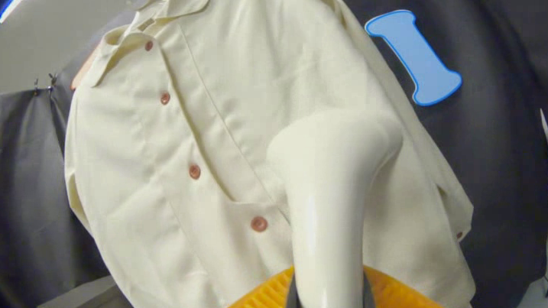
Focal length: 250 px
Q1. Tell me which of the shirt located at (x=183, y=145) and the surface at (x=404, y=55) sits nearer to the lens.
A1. The shirt located at (x=183, y=145).

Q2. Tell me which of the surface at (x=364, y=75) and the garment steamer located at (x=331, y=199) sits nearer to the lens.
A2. The garment steamer located at (x=331, y=199).

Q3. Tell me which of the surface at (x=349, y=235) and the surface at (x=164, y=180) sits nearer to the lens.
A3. The surface at (x=349, y=235).

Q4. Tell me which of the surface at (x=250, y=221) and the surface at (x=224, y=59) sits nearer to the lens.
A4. The surface at (x=250, y=221).

